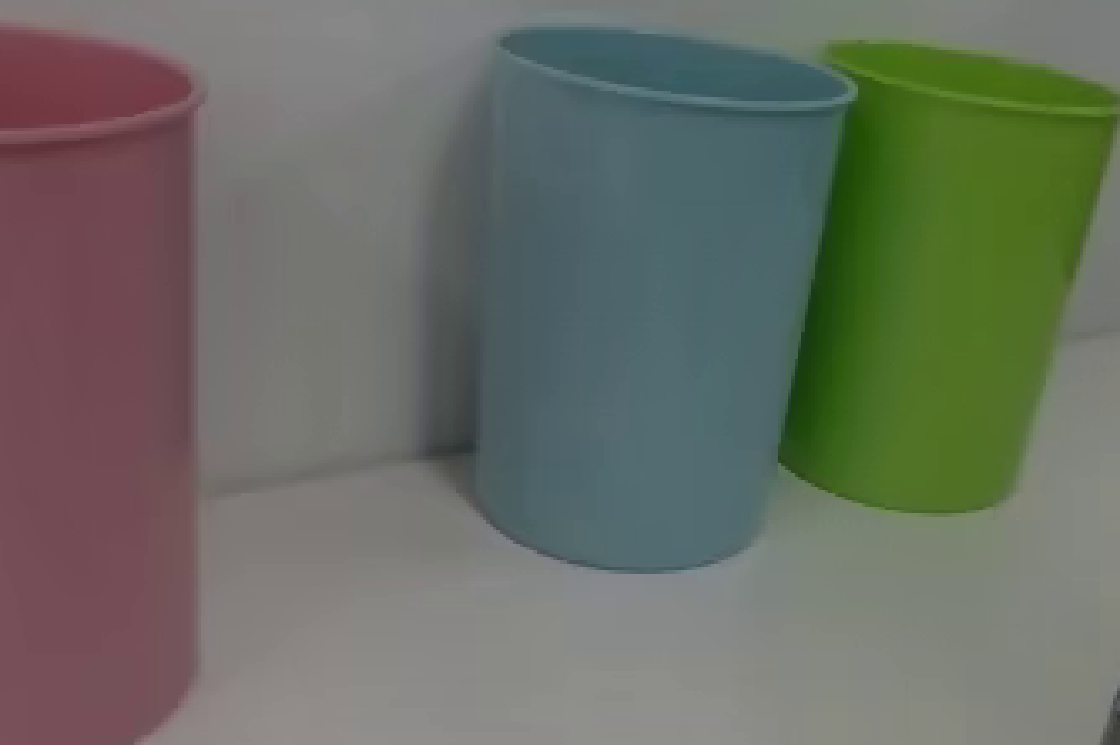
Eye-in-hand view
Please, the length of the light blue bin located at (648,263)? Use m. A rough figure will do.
It comes to about 0.25 m.
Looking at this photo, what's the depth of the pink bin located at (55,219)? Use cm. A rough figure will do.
The camera is 36 cm from the pink bin located at (55,219).
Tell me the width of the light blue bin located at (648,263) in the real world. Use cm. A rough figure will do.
Around 14 cm, I'd say.
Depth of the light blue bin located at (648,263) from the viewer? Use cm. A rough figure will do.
Estimated at 52 cm.
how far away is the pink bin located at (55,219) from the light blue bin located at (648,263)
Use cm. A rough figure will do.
About 22 cm apart.
